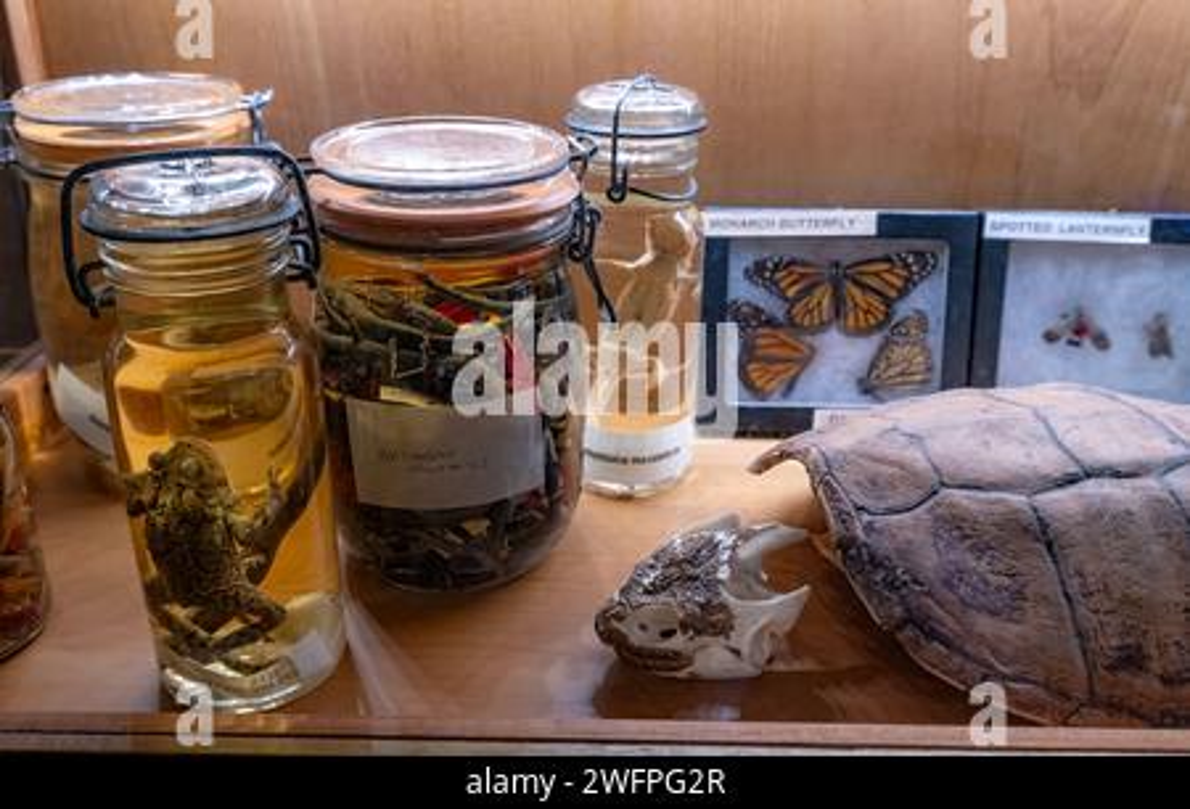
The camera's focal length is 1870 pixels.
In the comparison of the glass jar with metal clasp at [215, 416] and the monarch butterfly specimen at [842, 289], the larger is the glass jar with metal clasp.
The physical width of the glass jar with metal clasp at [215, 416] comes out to 0.077 m.
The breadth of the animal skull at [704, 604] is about 0.063 m.
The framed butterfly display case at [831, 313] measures 0.143 m across.
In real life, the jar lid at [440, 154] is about 0.104 m long.
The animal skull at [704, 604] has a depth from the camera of 0.747 m.
